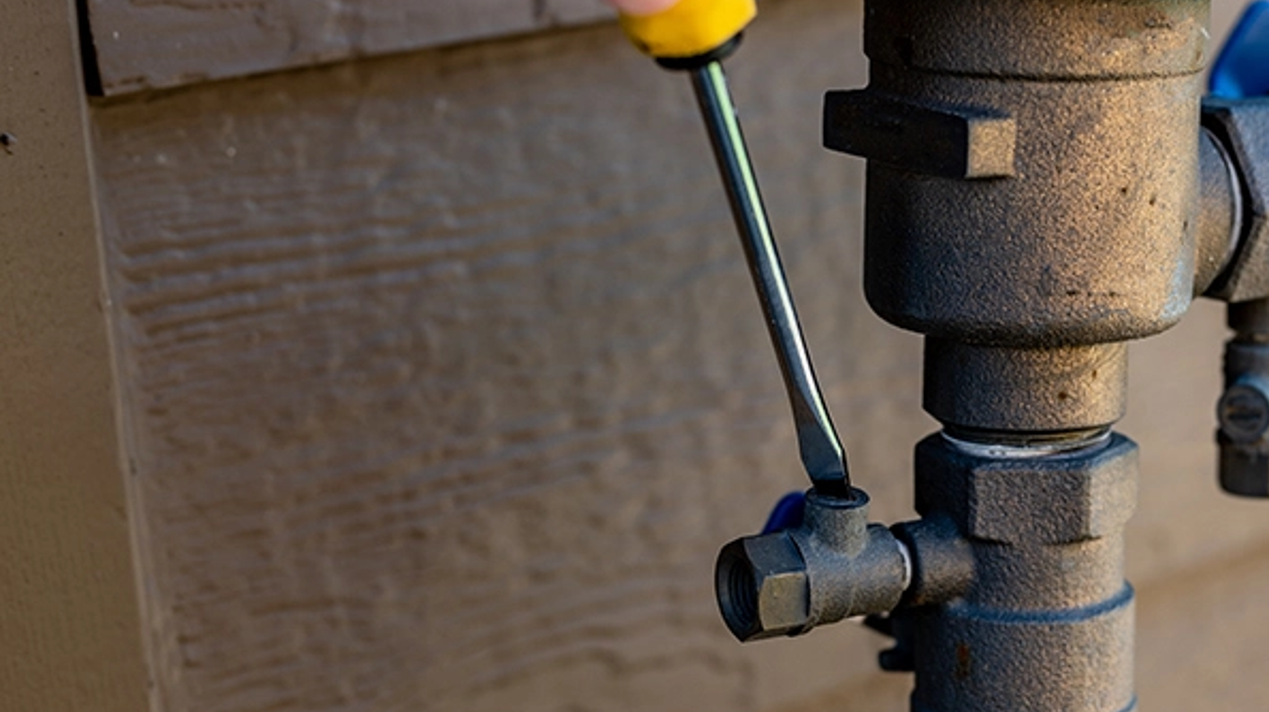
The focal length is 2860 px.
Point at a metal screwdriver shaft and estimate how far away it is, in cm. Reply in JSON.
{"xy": [770, 286], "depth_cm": 55.3}
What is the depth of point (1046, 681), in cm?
57.8
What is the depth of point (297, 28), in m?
0.622
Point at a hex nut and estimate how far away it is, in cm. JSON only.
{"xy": [1033, 493], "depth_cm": 57.6}
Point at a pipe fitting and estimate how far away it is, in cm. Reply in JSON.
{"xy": [1029, 632], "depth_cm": 57.7}
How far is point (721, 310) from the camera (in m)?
0.731
